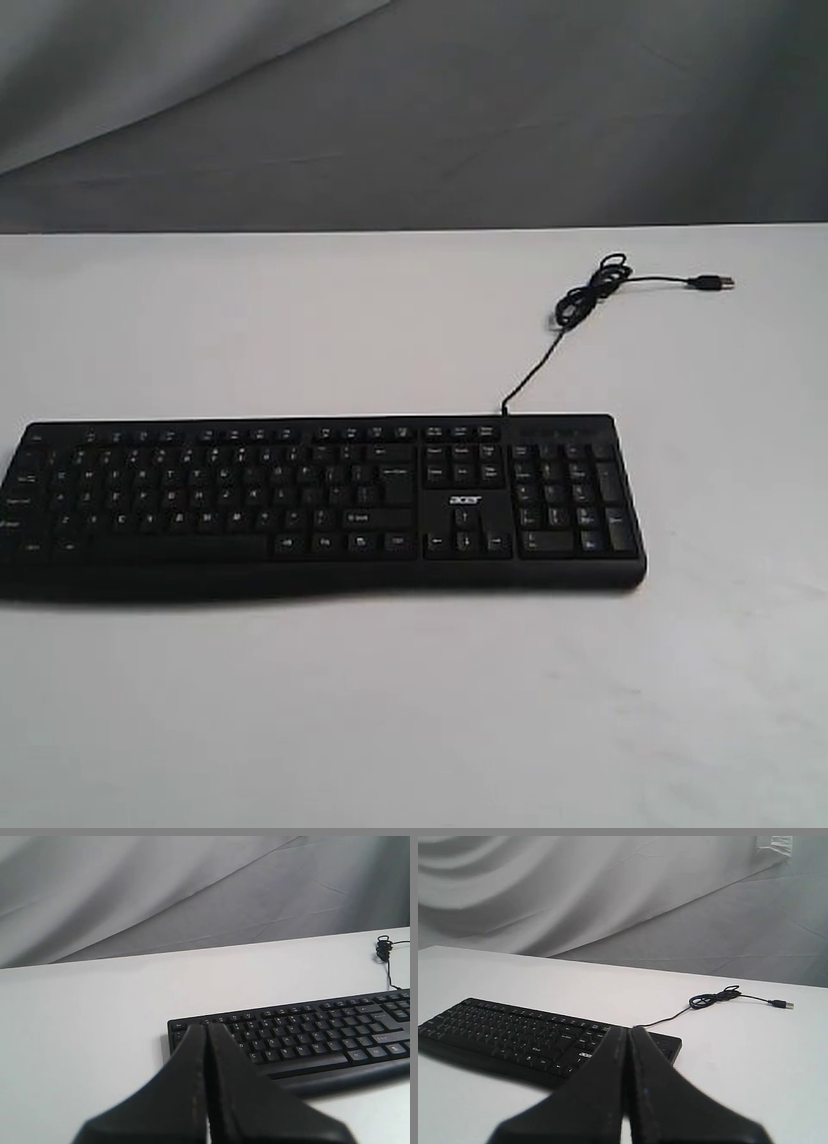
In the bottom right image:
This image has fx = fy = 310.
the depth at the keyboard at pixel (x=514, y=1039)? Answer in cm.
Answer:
48.0 cm.
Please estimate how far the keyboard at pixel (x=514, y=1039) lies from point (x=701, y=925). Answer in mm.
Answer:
It comes to 758 mm.
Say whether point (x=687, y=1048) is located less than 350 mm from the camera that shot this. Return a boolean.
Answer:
False
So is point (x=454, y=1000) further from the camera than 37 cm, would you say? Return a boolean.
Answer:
True
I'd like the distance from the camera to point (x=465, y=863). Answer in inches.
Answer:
It's about 48.6 in away.
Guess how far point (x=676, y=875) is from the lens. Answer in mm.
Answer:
About 1004 mm.
